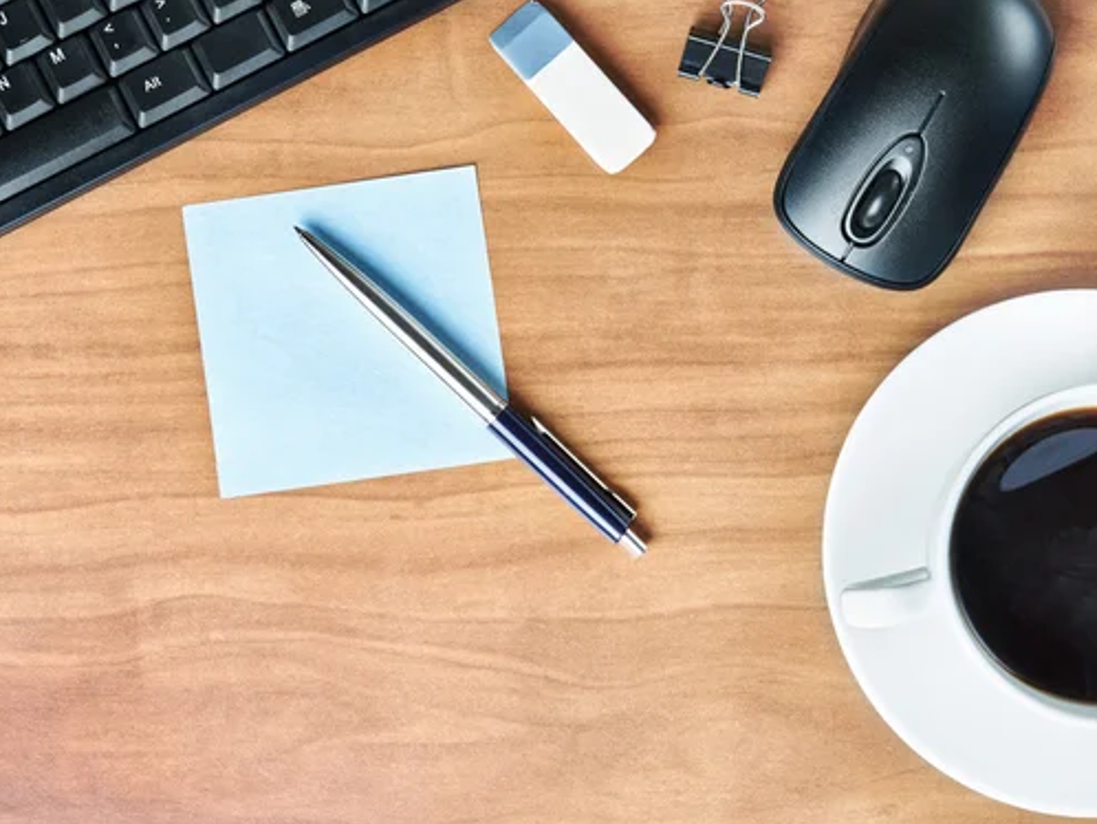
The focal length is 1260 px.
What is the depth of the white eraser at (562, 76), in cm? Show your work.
Opposite edges: (509, 16), (637, 159)
Real size across the view ≈ 8.6 cm
Apparent size = √((637 - 509)² + (159 - 16)²) = 192 px
Distance from the camera = focal length × real size / apparent size = 1260 × 8.6 / 192 = 56.4 cm
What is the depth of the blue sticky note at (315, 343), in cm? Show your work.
Opposite edges: (201, 360), (498, 316)
Real size across the view ≈ 13.8 cm
Apparent size = √((498 - 201)² + (360 - 316)²) = 300 px
Distance from the camera = focal length × real size / apparent size = 1260 × 13.8 / 300 = 58.0 cm
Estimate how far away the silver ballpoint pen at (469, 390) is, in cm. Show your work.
Opposite edges: (299, 226), (646, 549)
Real size across the view ≈ 21.4 cm
Apparent size = √((646 - 299)² + (549 - 226)²) = 474 px
Distance from the camera = focal length × real size / apparent size = 1260 × 21.4 / 474 = 56.9 cm
